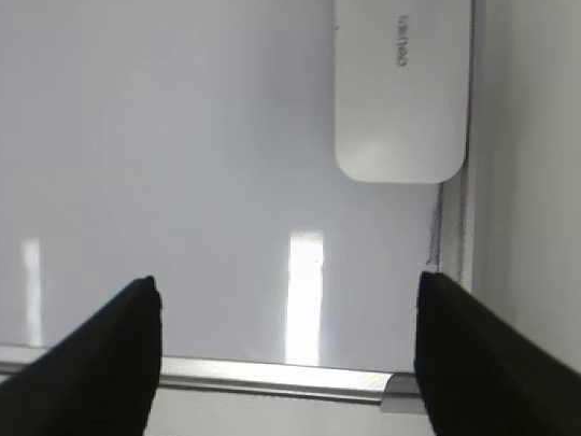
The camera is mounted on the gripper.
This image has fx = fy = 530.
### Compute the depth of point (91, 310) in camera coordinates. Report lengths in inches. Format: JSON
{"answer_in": 12.1}

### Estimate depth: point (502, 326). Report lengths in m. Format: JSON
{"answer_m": 0.094}

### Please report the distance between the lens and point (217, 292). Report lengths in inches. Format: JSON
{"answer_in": 11.7}

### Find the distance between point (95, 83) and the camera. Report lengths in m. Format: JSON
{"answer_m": 0.290}

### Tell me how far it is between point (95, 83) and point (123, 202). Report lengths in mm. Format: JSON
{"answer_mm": 67}

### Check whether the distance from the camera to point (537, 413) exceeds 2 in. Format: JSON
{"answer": true}

